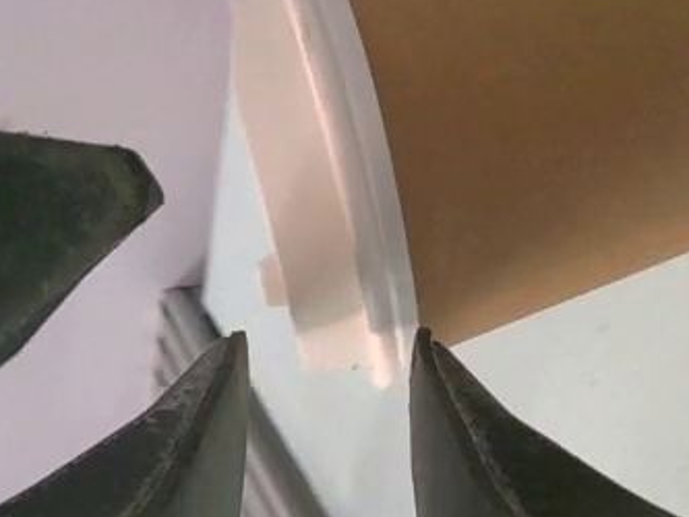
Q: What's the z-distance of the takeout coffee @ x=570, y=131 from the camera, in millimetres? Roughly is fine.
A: 149
